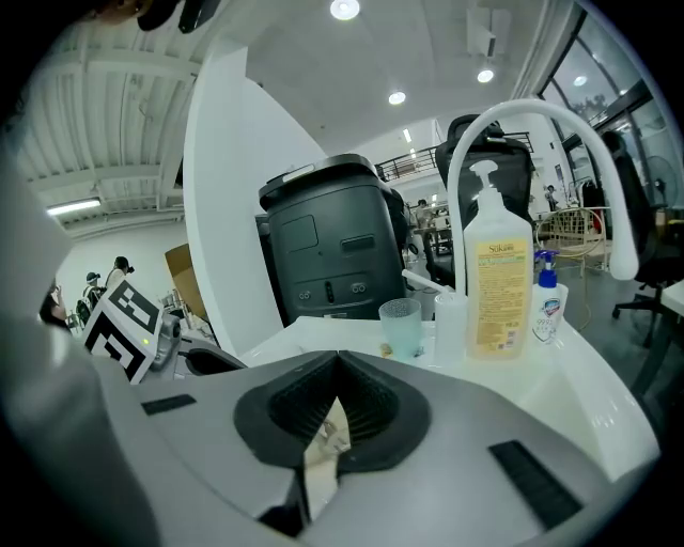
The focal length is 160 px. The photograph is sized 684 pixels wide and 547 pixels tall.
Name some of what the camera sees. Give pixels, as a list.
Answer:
- small blue-capped bottle (545, 303)
- white arched tap (534, 107)
- thin cream strip (322, 448)

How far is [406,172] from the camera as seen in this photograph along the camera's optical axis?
4910mm

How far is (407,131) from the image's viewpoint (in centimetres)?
401.7

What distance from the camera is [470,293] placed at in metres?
0.200

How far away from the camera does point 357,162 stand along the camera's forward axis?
19.50 inches

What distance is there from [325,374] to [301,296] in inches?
23.86

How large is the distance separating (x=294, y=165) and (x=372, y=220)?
219.7 cm

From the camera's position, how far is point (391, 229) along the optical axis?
610 mm

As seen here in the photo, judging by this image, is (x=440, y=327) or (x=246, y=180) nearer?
(x=440, y=327)

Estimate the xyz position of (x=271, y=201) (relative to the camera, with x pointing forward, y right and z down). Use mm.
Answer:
(631, -300, -301)

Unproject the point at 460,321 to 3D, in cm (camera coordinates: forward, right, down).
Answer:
(21.7, 18.7, 7.9)

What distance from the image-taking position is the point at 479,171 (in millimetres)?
164

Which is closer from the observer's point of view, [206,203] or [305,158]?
[206,203]

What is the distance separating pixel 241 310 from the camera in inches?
21.03

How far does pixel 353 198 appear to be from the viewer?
558 millimetres

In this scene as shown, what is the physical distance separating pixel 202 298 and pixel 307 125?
5.285m

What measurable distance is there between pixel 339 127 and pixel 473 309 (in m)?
5.638

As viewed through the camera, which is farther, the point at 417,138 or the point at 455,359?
the point at 417,138
